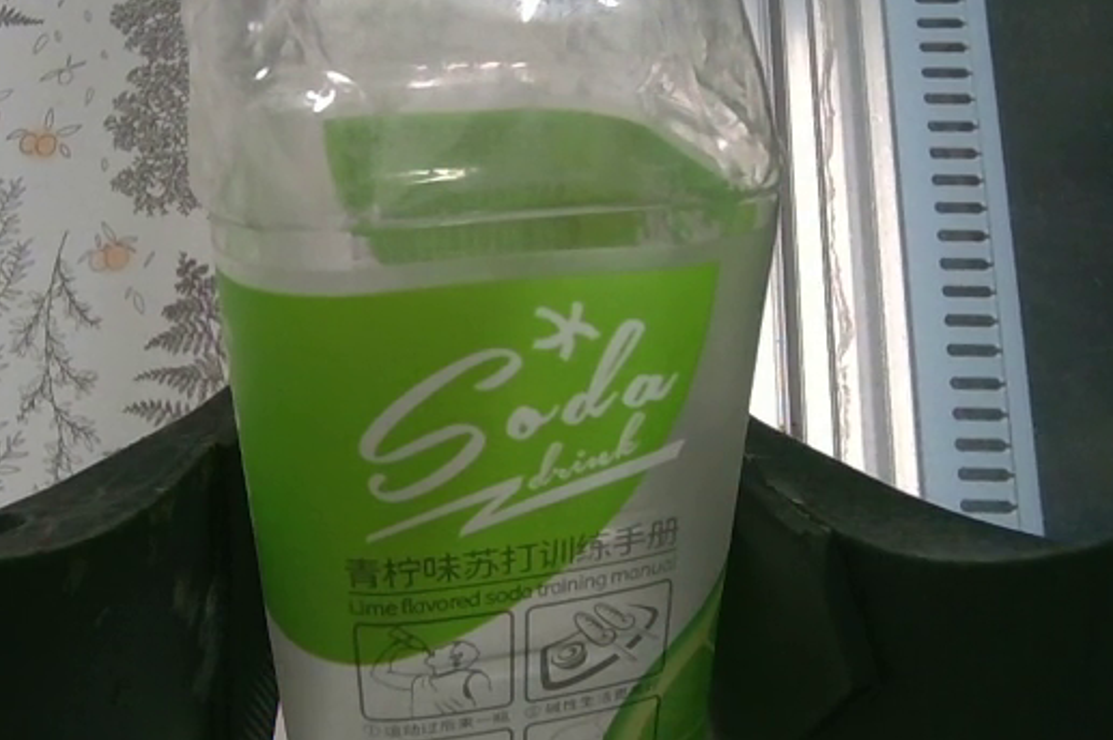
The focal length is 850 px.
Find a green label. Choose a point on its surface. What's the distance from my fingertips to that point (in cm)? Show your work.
Where the fingertips would meet: pixel (481, 370), depth ≈ 14.9 cm
Green label: pixel (431, 424), depth ≈ 6.9 cm
Ahead = object depth − fingertip depth = 6.9 − 14.9 = -8.0 cm
Right of the fingertips ≈ -0.5 cm
Down from the fingertips ≈ -0.6 cm
Distance = √(ahead² + right² + down²) = √((-8.0)² + (-0.5)² + (-0.6)²) = 8.0 cm
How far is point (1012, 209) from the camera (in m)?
0.319
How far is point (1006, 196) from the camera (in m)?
0.320
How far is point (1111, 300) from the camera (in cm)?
30.9
